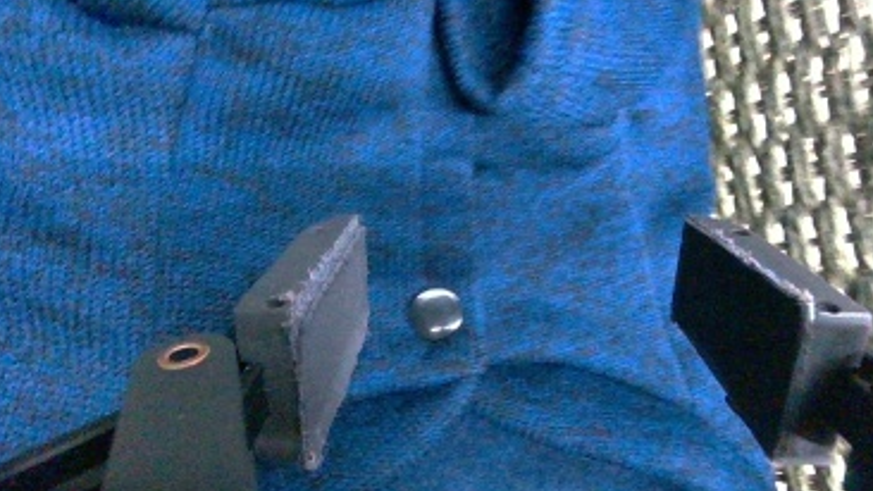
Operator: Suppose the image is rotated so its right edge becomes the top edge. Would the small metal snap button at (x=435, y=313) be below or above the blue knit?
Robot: above
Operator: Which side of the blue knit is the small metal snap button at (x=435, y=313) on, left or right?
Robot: right
